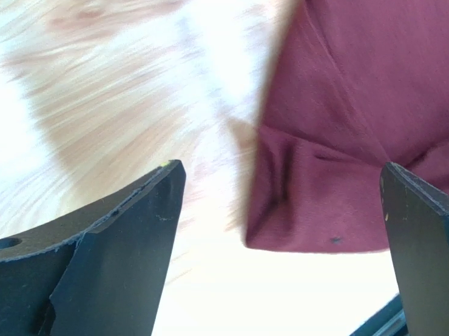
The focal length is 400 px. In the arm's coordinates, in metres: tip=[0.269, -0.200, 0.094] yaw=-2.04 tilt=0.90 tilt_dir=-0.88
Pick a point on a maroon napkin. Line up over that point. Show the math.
Maroon napkin: at (401, 85)
Spot straight below the gripper: (214, 143)
Offset right in the image ≈ 0.140 m
Offset up in the image ≈ 0.036 m
Image right, in the arm's axes = (cos(yaw), sin(yaw)) = (cos(-2.04), sin(-2.04)) = (-0.452, -0.892)
Image up, in the arm's axes = (-sin(yaw), cos(yaw)) = (0.892, -0.452)
Move = offset right * image right + offset up * image up = 0.140 * (-0.452, -0.892) + 0.036 * (0.892, -0.452) = (-0.031, -0.141) m
Goal = tip + move = (0.269, -0.200) + (-0.031, -0.141) = (0.238, -0.341) m
Distance to move = sqrt((-0.031)^2 + (-0.141)^2) = 0.144 m
Already lined up (within 0.02 m)? 0.144 >= 0.02, so no
